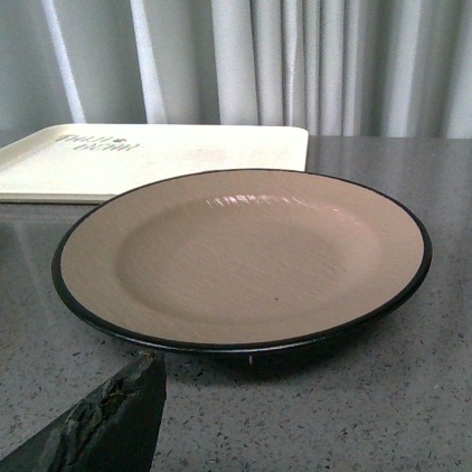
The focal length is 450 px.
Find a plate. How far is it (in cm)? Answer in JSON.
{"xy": [253, 260], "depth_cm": 31.4}
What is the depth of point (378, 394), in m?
0.228
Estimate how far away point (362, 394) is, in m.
0.228
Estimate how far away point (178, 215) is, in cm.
33.2
